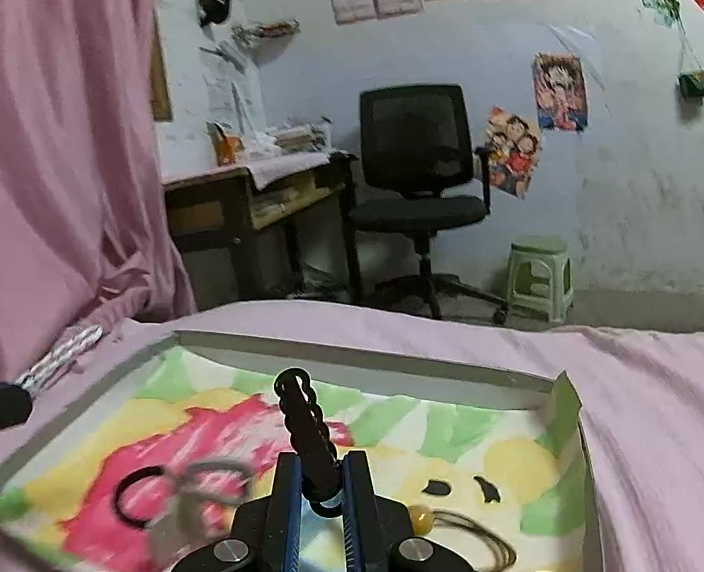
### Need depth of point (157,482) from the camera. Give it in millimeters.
243mm.

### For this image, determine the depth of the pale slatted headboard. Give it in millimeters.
Not visible.

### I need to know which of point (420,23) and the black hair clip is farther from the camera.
Point (420,23).

